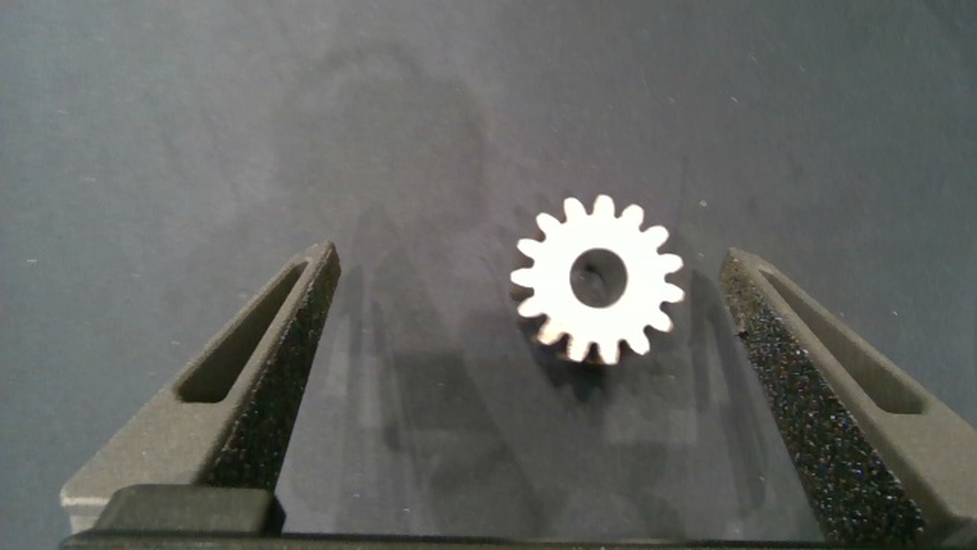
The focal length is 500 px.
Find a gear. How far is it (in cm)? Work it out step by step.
Pixel: (596, 234)
Endpoints: (593, 202), (600, 359)
Apparent size = √((600 - 593)² + (359 - 202)²) = 157 px
Real size ≈ 4.2 cm
Depth = focal length · real size / apparent size = 500 · 4.2 / 157 = 13.4 cm
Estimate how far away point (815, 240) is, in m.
0.152
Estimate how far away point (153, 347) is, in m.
0.148
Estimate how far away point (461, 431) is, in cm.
14.5
